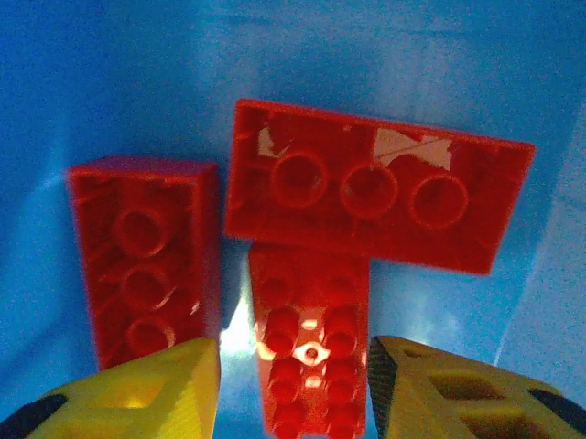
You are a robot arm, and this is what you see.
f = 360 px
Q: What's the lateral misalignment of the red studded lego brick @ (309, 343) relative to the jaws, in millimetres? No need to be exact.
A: right by 4 mm
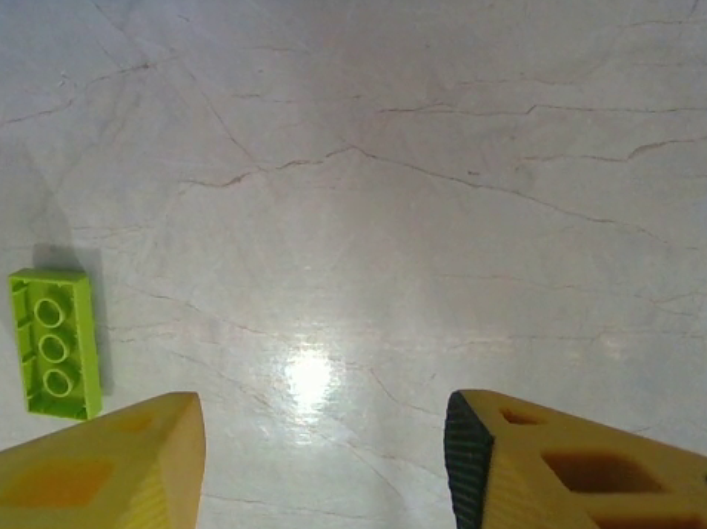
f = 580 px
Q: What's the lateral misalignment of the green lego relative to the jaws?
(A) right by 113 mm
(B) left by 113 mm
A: B
